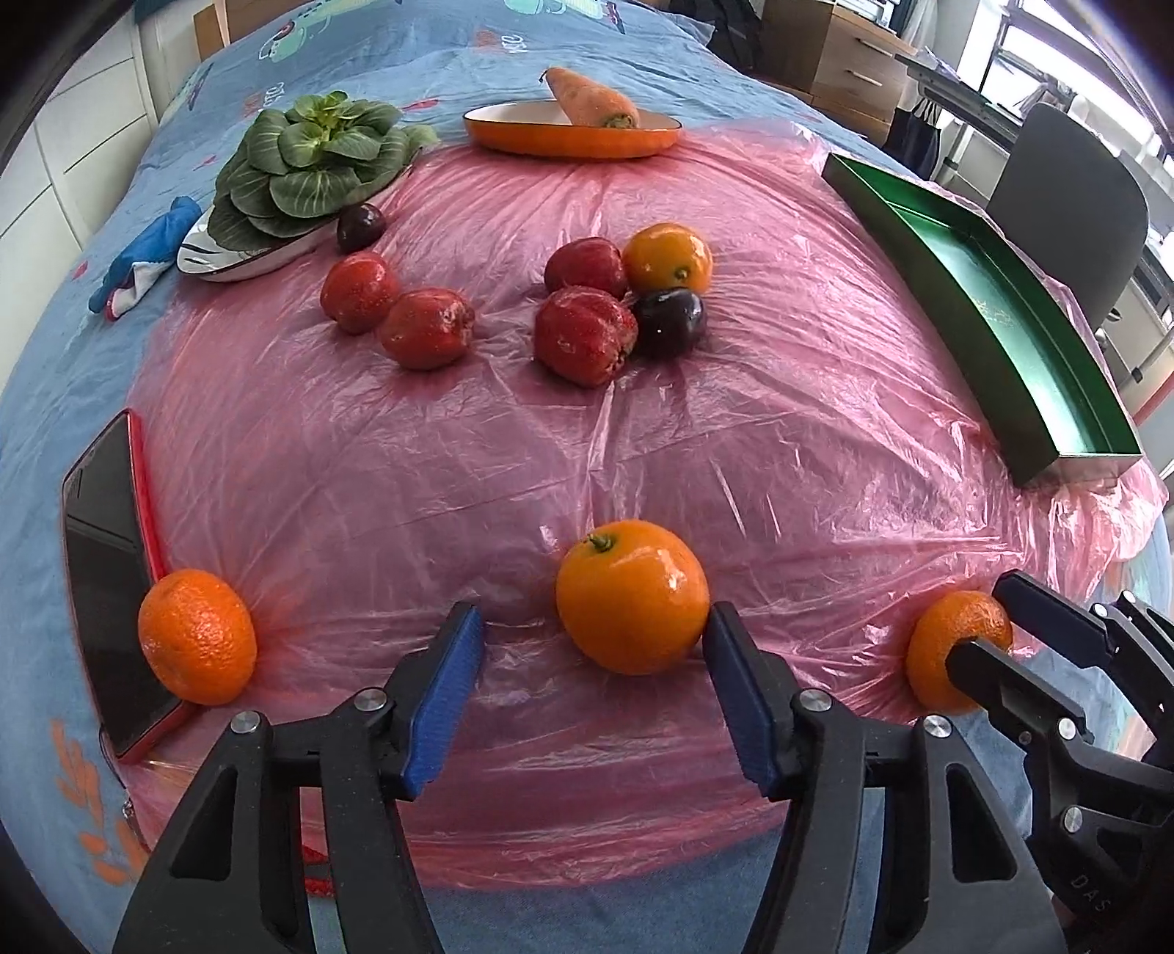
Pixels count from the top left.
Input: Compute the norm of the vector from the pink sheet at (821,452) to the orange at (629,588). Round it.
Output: 9 cm.
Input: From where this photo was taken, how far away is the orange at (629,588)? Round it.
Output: 10 cm.
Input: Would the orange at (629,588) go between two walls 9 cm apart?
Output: Yes.
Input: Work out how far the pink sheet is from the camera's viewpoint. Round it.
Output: 14 cm.
